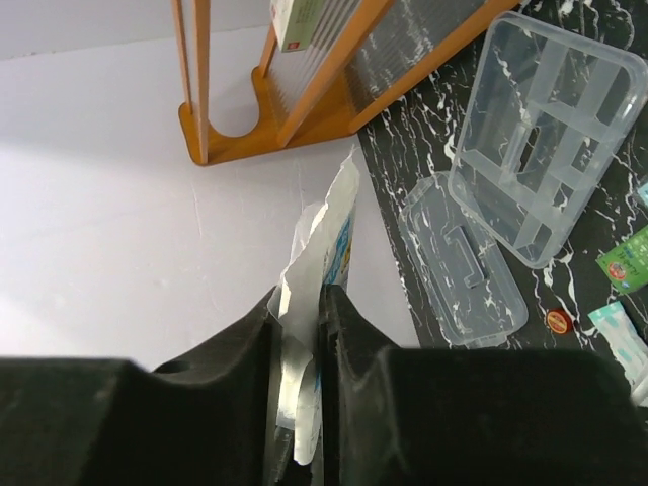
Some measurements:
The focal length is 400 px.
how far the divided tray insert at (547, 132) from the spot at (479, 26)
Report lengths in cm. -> I get 12.1 cm.
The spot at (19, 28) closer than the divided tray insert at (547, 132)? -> No.
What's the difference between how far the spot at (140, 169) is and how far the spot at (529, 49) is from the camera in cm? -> Something like 31.4 cm.
